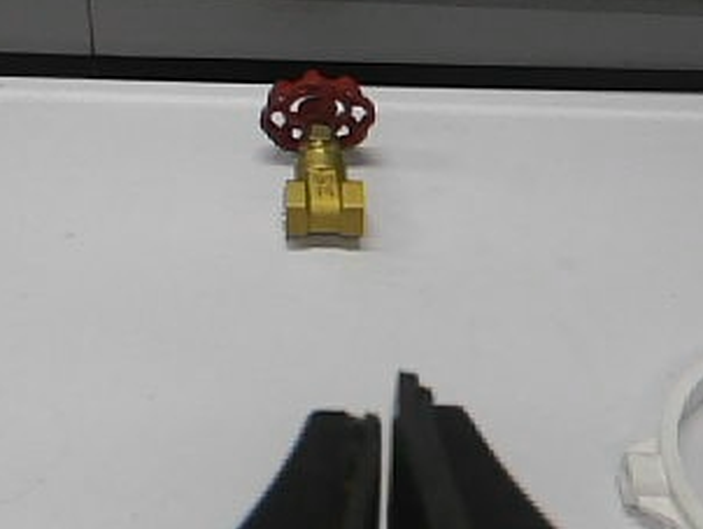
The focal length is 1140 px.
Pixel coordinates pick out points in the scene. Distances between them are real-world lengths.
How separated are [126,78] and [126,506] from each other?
262 mm

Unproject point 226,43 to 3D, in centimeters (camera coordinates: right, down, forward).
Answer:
(-6.3, -11.1, 57.3)

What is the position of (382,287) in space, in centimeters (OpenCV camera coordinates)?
(1.3, 1.0, 47.5)

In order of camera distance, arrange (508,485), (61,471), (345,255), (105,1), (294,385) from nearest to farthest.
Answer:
(508,485) → (61,471) → (294,385) → (345,255) → (105,1)

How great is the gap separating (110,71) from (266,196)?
12.5 cm

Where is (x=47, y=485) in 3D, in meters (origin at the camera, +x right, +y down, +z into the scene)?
(-0.102, 0.074, 0.392)

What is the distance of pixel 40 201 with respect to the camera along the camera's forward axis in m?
0.500

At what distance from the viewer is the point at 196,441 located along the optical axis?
40.9cm

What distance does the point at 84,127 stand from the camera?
541 millimetres

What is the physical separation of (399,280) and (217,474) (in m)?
0.122

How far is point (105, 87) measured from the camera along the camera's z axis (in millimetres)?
567

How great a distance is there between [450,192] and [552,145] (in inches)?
2.65

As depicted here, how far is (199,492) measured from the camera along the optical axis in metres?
0.394

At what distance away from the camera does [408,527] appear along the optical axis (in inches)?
4.28

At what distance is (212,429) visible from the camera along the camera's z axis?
41.4 centimetres

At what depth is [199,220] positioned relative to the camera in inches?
19.63

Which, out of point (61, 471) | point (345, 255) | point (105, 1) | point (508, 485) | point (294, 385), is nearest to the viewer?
point (508, 485)

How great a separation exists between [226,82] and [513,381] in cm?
23.4

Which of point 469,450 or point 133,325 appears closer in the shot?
point 469,450

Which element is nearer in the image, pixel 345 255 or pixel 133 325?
pixel 133 325

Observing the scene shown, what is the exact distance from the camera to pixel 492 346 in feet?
1.490

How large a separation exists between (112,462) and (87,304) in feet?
0.262

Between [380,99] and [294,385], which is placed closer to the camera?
[294,385]
